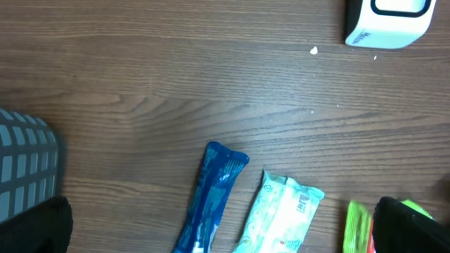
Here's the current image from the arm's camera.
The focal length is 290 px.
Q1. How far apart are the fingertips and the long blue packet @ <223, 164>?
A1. roughly 284 mm

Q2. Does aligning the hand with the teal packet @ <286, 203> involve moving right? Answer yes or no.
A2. yes

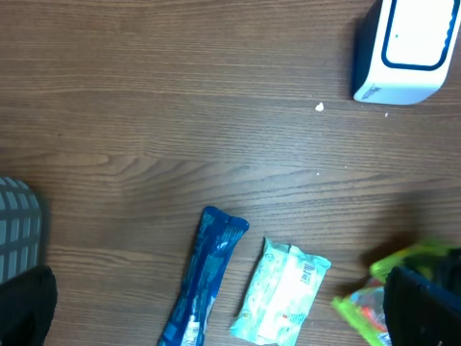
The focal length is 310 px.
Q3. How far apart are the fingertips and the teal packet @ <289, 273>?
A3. roughly 304 mm

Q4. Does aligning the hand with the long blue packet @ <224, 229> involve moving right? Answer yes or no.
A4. yes

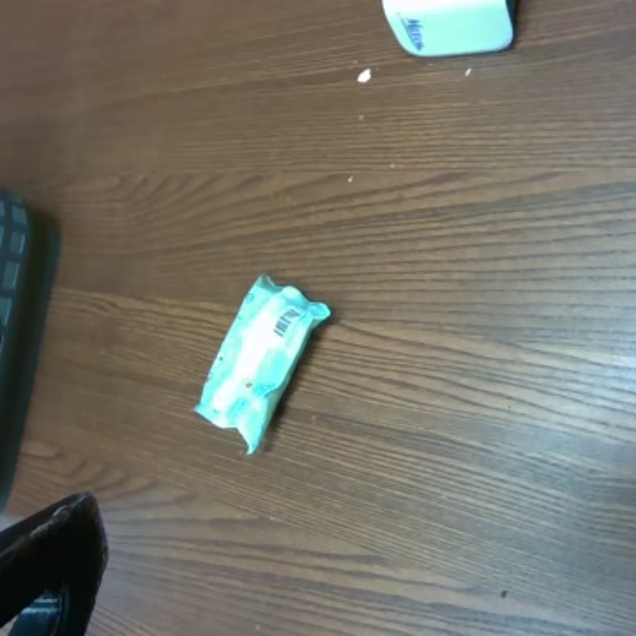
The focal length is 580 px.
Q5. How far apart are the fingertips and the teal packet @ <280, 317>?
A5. roughly 356 mm

